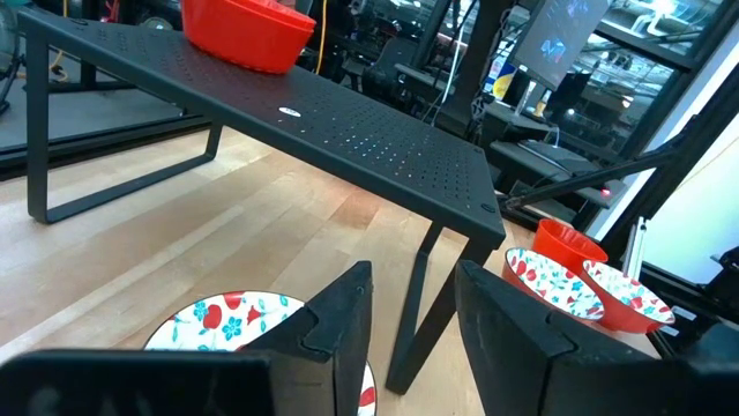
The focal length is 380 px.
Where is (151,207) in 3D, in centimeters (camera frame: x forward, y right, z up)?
(35.4, -21.0, 0.5)

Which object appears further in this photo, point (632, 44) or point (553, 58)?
point (632, 44)

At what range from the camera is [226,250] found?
34.5cm

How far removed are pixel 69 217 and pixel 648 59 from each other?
291.1 centimetres

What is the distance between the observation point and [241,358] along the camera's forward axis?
0.115 ft

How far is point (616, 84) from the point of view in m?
2.353

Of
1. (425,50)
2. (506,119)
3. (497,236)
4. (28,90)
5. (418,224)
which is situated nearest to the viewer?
(497,236)

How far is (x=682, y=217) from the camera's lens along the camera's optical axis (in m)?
1.719

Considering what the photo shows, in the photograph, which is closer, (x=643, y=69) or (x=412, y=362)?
(x=412, y=362)

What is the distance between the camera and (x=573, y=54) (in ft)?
3.893

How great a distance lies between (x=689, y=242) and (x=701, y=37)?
4.395 feet

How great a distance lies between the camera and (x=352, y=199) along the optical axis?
0.542 m

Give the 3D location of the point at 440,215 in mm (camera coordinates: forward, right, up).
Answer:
(218, 40, -2)

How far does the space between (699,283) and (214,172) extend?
84.0cm

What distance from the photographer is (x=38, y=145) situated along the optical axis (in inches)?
10.48

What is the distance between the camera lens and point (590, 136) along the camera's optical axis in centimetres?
248.3

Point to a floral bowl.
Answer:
[231, 324]

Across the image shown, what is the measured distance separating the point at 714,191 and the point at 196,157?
209.2 centimetres
